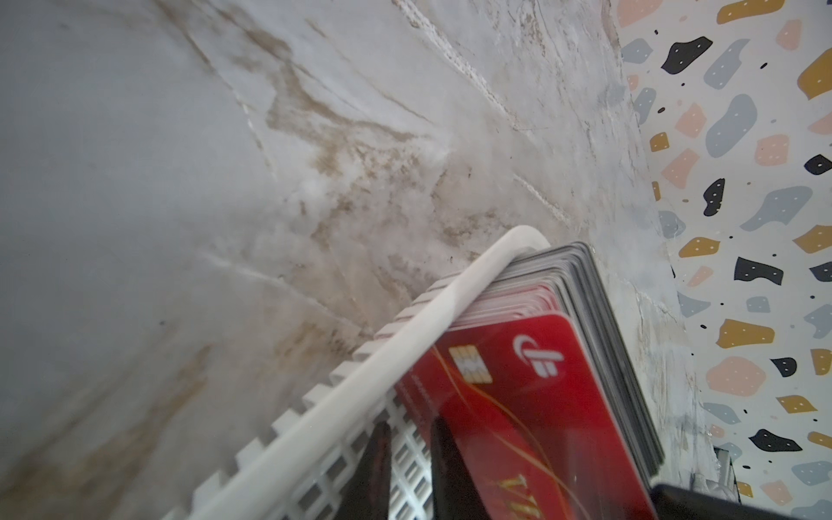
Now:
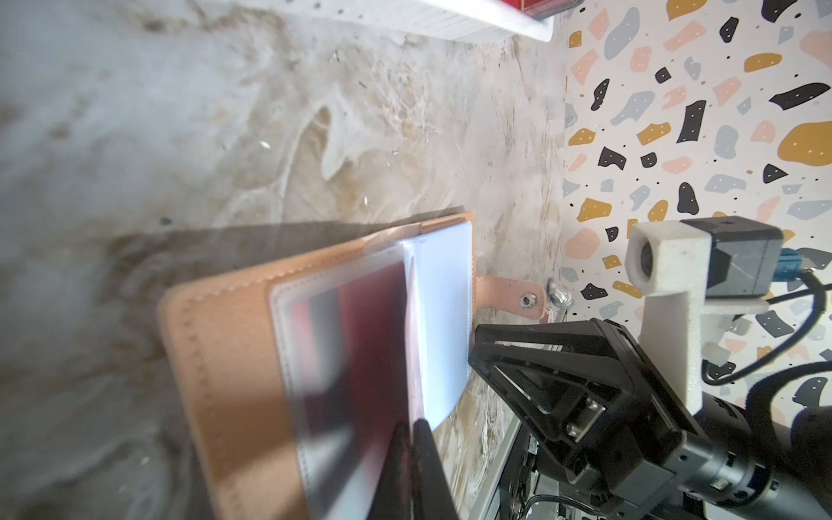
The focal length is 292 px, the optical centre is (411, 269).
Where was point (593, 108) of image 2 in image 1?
[707, 213]
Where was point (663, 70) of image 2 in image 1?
[818, 159]
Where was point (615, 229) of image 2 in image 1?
[790, 361]
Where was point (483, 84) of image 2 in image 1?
hidden
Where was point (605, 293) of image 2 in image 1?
[795, 446]
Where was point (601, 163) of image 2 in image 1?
[739, 276]
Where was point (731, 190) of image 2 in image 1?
out of view
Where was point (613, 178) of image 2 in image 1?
[767, 295]
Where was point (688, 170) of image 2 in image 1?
out of view
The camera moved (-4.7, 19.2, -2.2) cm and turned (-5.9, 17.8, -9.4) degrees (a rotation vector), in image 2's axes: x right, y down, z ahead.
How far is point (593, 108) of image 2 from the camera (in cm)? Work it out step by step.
Match in image 1: (707, 213)
Lens distortion: small, but non-square pixels can throw off triangulation
Estimated depth: about 48.3 cm
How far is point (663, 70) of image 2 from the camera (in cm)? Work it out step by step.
Match in image 1: (818, 159)
Lens distortion: small, but non-square pixels can throw off triangulation
Estimated depth: about 43.0 cm
